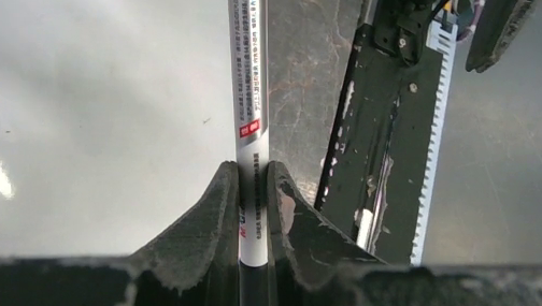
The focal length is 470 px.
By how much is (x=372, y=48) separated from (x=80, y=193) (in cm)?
38.7

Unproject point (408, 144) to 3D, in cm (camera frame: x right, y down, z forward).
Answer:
(15.4, -1.1, 53.1)

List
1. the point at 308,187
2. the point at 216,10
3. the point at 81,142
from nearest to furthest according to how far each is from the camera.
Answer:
the point at 81,142 < the point at 216,10 < the point at 308,187

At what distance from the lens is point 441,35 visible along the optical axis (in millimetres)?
577

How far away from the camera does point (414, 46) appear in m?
0.550

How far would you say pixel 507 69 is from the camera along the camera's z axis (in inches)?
23.90

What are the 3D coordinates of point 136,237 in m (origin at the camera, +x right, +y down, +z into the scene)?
(-0.081, 0.050, 0.281)

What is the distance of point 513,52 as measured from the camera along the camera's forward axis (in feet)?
2.023

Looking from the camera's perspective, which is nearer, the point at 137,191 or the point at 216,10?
the point at 137,191

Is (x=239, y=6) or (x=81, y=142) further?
(x=81, y=142)

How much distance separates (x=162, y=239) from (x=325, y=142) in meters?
0.417

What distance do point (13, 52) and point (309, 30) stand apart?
1.123ft

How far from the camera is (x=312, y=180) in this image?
483mm

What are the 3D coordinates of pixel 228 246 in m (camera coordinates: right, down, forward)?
(-0.008, 0.016, 0.083)

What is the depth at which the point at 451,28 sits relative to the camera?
586 millimetres

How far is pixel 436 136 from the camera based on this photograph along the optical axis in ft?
1.793

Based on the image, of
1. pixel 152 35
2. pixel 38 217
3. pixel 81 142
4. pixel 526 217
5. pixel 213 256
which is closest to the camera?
pixel 213 256

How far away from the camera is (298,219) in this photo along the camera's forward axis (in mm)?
97

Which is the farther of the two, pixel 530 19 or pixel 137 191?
pixel 530 19

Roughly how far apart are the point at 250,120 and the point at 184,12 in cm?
25.5

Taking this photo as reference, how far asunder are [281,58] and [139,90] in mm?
221

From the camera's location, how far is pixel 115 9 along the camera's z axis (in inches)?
11.54

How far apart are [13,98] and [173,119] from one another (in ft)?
0.388
